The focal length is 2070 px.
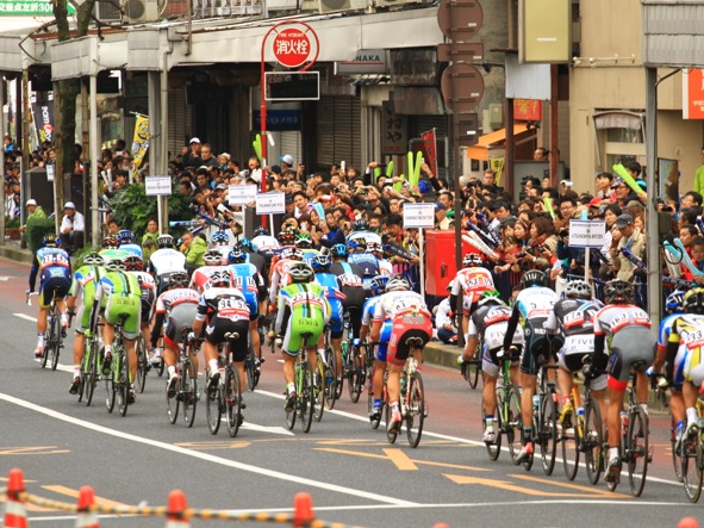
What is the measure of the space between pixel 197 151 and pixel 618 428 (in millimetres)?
26979

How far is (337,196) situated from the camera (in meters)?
31.1

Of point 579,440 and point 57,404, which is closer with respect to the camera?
point 579,440

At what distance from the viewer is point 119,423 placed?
21.3 meters

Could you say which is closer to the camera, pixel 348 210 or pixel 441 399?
pixel 441 399

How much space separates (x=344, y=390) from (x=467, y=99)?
4.31 metres

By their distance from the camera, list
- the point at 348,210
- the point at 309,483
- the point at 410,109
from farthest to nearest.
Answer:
the point at 410,109, the point at 348,210, the point at 309,483

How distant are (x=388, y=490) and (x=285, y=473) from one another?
1347 mm

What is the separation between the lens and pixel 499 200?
26370 millimetres

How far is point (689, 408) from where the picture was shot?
1528cm

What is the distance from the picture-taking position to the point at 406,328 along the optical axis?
19.1 meters

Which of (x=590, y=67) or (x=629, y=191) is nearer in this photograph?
(x=629, y=191)

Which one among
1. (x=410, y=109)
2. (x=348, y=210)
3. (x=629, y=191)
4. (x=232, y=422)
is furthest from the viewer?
(x=410, y=109)

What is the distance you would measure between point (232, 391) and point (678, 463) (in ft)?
16.5

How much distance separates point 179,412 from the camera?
2196cm

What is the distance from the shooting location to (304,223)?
2887cm

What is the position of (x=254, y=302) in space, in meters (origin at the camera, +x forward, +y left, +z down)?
(23.06, 1.09, 0.42)

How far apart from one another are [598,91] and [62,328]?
11671 millimetres

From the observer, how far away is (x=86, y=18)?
1758 inches

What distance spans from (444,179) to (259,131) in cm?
998

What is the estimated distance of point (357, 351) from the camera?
22.5 meters

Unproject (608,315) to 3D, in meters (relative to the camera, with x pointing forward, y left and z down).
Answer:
(16.14, -2.00, 0.40)

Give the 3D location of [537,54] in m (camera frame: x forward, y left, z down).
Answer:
(34.41, -3.09, -3.49)
